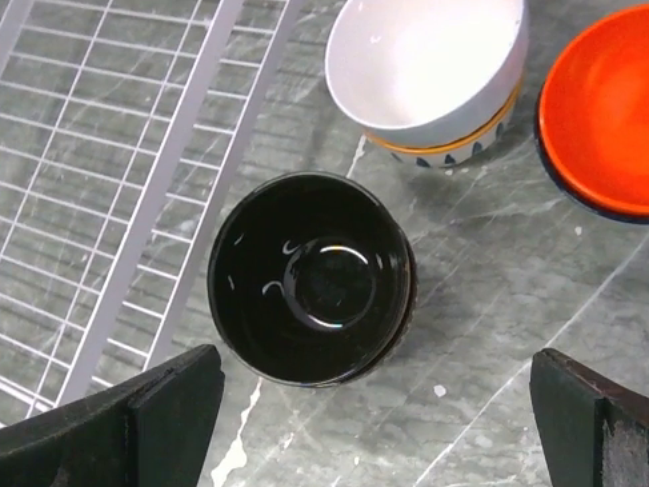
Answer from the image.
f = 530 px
Cutting the print down the middle and keeping only the right piece, would you still have most of the white bowl at (425, 44)?
yes
Which way does the white bowl at (425, 44) travel if it's shoved outward, away from the photo's middle, left or right?
right
